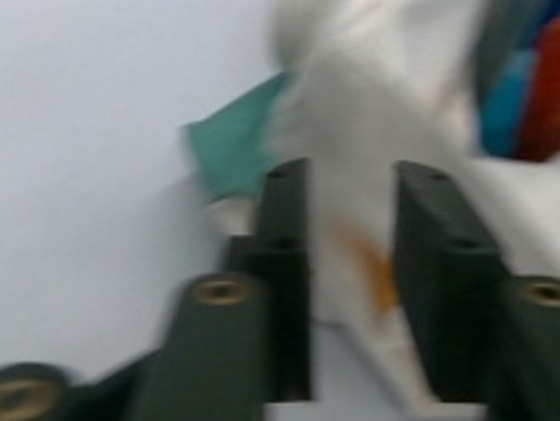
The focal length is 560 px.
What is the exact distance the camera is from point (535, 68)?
17.2cm

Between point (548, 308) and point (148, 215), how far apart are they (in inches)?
6.57

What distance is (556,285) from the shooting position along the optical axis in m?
0.08

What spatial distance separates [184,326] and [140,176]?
164 millimetres

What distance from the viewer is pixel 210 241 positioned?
0.21 meters

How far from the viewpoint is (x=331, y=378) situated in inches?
7.24

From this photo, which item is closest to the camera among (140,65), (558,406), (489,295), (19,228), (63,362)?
(558,406)

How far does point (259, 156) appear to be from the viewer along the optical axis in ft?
0.59

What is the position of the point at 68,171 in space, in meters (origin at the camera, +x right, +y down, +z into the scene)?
(-0.082, -0.015, 0.223)

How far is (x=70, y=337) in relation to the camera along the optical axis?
0.18 meters

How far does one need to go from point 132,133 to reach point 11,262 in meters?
0.07

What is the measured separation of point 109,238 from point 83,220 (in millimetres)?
13

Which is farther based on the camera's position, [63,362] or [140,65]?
[140,65]

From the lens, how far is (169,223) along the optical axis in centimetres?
21.4

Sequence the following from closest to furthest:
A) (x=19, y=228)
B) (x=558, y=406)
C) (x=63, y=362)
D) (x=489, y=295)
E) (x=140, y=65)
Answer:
(x=558, y=406), (x=489, y=295), (x=63, y=362), (x=19, y=228), (x=140, y=65)

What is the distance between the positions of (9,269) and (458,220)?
0.525 feet

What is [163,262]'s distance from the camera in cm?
20.3

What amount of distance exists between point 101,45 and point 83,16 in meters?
0.03

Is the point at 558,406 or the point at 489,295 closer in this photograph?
the point at 558,406

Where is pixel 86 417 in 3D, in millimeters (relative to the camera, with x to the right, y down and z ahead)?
(-22, 23, 64)

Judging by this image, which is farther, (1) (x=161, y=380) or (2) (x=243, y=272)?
(2) (x=243, y=272)

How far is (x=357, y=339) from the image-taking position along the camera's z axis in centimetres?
19.3

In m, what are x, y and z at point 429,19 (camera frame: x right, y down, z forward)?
(0.041, -0.052, 0.151)
